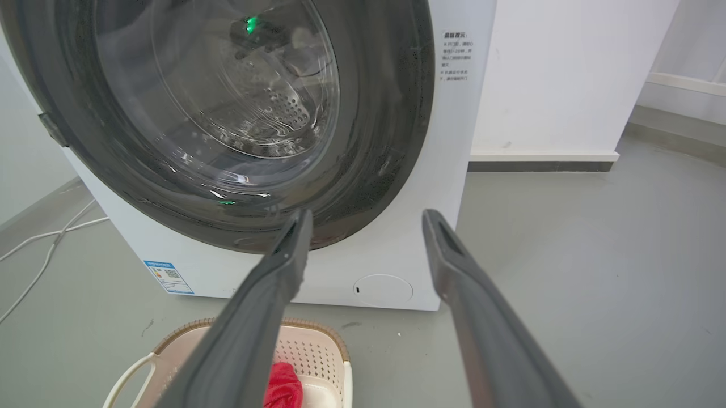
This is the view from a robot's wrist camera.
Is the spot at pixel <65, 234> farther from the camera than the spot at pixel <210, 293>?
Yep
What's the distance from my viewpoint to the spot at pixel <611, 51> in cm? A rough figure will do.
76 cm
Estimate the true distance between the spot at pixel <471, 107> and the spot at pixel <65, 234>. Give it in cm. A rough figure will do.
133 cm
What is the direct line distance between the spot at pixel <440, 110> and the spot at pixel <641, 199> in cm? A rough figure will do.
91 cm
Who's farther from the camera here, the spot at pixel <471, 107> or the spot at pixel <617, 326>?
The spot at pixel <617, 326>
